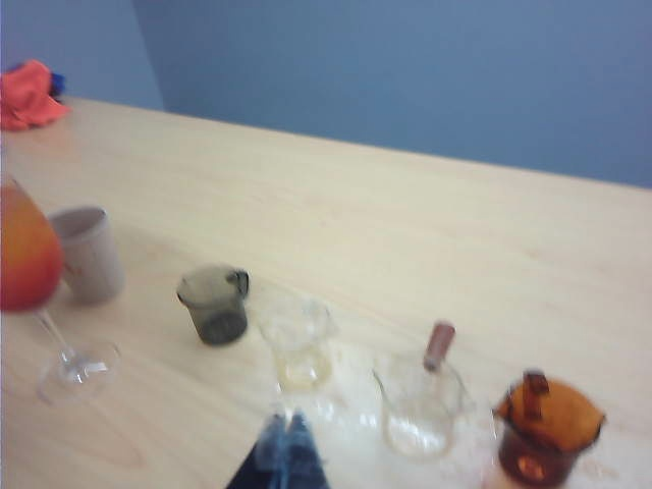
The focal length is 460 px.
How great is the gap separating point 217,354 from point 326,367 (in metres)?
0.110

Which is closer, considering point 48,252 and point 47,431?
point 48,252

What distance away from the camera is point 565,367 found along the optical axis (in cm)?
41.2

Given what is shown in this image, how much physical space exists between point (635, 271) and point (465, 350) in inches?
8.81

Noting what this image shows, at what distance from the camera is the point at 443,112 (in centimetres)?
175.1

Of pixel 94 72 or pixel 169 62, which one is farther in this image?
pixel 169 62

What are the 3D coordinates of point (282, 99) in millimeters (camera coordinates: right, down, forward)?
(-226, -661, 2132)

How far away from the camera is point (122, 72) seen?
228.8 cm

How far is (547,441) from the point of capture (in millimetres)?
340

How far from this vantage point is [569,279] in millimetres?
499

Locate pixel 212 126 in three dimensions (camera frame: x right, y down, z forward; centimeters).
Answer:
(-23.5, -22.8, 91.2)

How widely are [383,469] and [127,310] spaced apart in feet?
1.063

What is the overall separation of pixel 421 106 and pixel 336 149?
111.0cm

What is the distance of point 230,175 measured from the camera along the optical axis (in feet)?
2.447

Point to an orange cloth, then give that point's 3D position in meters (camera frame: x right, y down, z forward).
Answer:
(28, 95), at (-0.645, -0.314, 0.986)

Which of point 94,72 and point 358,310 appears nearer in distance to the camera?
point 358,310

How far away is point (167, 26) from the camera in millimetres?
2229

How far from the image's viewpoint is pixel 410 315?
474 mm
